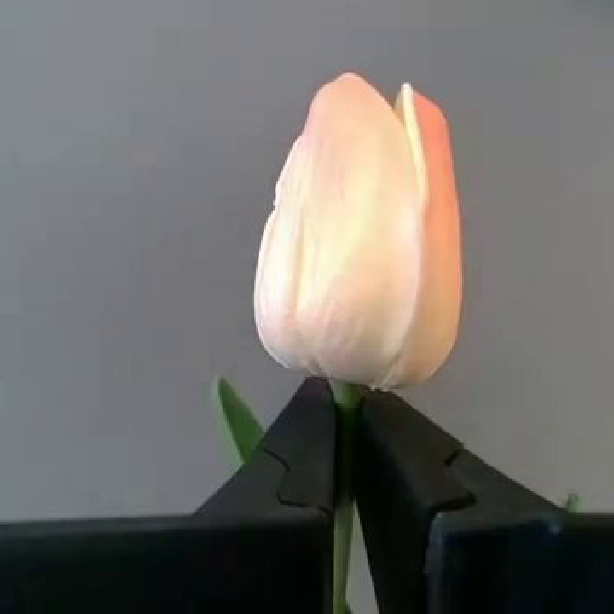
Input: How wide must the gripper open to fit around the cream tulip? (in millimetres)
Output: 32 mm
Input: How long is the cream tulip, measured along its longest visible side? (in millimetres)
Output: 45 mm
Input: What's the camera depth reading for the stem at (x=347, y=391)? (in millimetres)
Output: 95 mm
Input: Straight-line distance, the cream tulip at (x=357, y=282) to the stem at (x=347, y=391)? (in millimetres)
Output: 21 mm
